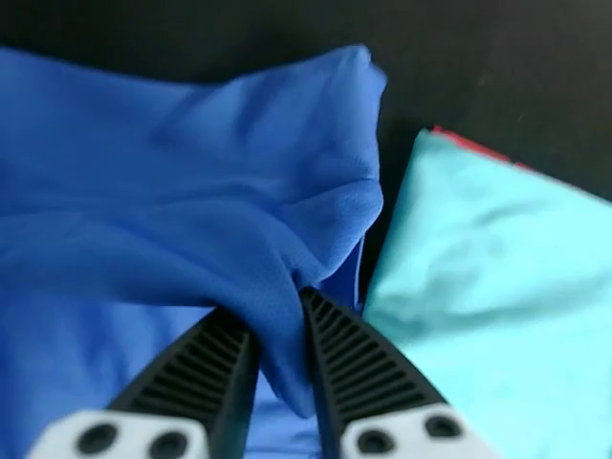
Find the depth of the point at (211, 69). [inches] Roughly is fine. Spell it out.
Nine inches.
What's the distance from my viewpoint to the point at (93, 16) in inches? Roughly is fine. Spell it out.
Nine inches.
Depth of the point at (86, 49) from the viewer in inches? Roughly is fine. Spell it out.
Nine inches.
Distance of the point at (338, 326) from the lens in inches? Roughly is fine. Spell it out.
Four inches.
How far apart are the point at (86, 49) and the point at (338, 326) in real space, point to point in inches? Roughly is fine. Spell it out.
Eight inches.
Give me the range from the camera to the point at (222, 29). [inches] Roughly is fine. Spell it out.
Ten inches.
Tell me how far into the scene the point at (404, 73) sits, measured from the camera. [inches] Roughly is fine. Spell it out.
Ten inches.
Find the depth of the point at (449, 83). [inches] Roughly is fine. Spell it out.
Eleven inches.
